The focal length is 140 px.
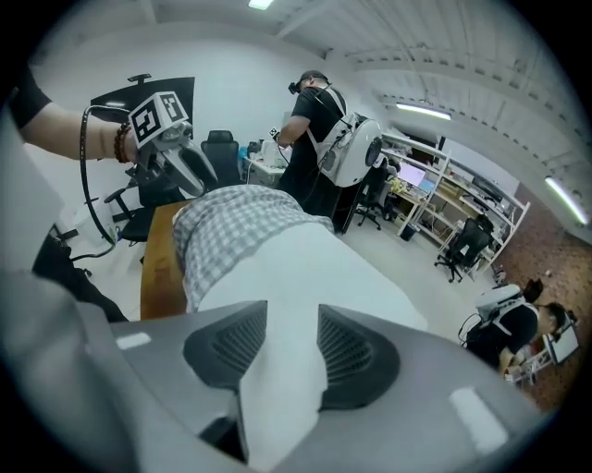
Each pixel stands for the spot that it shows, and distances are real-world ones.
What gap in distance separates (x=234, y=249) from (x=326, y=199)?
5.107 feet

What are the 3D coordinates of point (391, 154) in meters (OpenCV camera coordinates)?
(2.321, -1.951, 2.719)

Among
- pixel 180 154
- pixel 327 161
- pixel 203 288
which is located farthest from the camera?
pixel 327 161

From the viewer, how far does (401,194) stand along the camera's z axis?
1990mm

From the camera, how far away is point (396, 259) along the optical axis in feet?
5.626

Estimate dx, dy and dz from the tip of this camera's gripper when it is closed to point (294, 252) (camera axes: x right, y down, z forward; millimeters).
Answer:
(6, -30, 78)

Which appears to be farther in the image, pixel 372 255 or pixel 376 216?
pixel 376 216

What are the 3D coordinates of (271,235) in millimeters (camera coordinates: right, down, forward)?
(-33, -1, 193)

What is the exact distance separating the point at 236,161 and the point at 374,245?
2.280 m

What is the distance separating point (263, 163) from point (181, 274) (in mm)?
1395

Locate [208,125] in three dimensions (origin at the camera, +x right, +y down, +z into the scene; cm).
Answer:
(-114.8, -146.7, 139.9)

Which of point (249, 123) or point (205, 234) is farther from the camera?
point (249, 123)

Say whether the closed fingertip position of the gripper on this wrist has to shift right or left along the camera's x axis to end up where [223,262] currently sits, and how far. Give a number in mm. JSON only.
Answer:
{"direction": "left", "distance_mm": 79}

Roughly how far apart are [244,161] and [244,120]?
633 mm

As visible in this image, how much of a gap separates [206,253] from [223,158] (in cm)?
196.0

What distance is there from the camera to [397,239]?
2.145m

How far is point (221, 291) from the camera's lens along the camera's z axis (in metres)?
0.136

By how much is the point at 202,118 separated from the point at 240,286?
227.7cm

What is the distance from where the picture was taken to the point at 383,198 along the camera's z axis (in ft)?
6.360

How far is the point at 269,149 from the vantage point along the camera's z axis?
4.234ft

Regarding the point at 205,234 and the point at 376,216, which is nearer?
the point at 205,234

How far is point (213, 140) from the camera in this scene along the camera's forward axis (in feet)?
4.766

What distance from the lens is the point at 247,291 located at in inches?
5.55

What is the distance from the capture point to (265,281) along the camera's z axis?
15.1 cm

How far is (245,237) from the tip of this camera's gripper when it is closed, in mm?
107

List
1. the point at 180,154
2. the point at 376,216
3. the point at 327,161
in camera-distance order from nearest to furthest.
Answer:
1. the point at 180,154
2. the point at 327,161
3. the point at 376,216

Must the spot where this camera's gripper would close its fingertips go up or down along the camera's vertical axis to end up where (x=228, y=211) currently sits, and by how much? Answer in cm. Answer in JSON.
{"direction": "up", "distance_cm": 9.6}
